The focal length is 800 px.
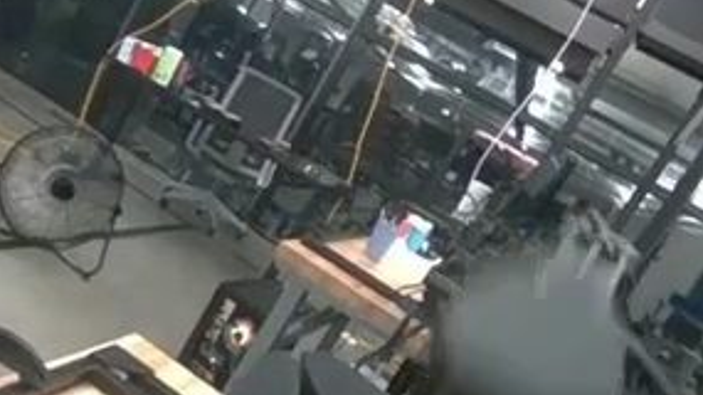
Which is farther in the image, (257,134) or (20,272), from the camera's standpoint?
(257,134)

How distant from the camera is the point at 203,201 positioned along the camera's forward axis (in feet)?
16.578

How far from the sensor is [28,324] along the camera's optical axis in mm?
2753

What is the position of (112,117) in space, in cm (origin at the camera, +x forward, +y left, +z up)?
(489.8, 150.6, 50.7)

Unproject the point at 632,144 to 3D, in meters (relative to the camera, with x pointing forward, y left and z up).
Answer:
(4.856, -1.584, 0.297)

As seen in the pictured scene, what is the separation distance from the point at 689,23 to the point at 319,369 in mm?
5266

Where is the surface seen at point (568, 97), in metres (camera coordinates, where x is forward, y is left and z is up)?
(4.874, -1.232, 0.572)

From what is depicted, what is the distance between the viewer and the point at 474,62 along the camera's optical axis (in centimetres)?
493.2

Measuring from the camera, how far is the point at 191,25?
500.3cm

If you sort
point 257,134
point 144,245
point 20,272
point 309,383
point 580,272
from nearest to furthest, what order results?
point 309,383 → point 580,272 → point 20,272 → point 144,245 → point 257,134

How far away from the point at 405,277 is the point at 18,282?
1590mm

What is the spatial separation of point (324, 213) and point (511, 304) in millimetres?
4535

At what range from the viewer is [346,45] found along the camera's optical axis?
16.271 ft

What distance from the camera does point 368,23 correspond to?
4.960 metres

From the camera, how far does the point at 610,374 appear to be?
28.4cm

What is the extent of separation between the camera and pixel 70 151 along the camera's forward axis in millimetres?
3376

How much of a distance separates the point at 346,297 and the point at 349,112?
300.8 centimetres

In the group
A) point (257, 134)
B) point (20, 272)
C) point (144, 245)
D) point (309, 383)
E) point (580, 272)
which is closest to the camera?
point (309, 383)

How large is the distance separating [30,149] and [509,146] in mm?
2762

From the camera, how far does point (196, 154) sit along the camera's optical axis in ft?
16.478

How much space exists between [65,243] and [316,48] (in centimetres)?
218.1

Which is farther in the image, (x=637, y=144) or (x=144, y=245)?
(x=637, y=144)
